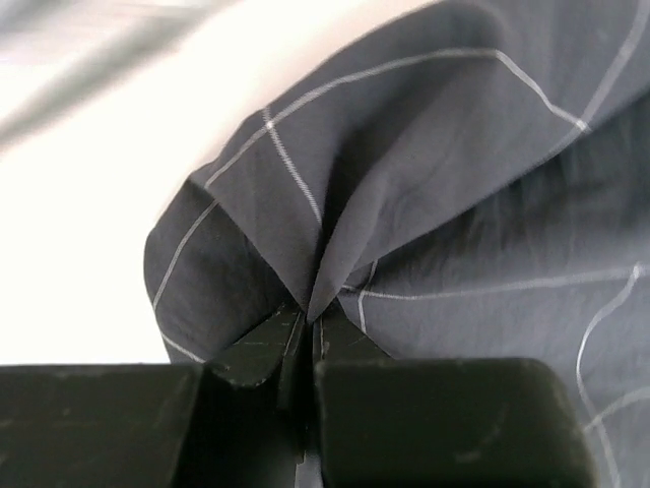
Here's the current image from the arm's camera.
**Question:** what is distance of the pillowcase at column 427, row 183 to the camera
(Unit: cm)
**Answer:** 15 centimetres

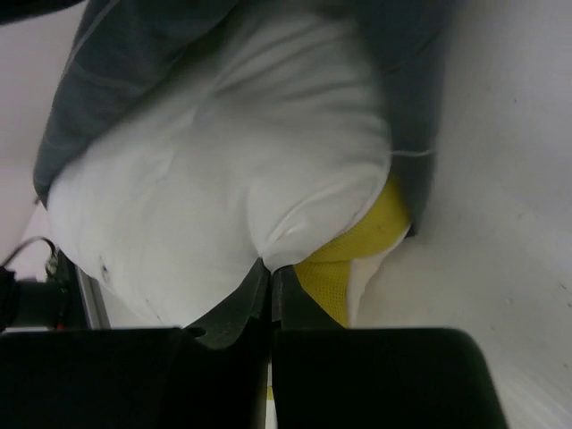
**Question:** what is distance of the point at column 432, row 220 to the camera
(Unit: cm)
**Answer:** 18 centimetres

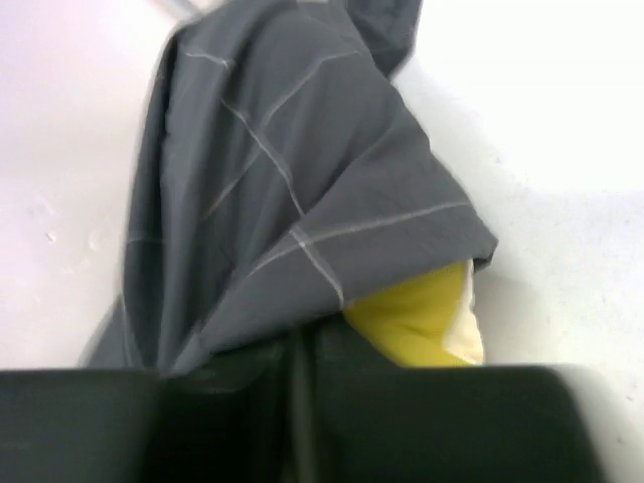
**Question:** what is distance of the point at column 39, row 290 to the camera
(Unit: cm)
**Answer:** 66 centimetres

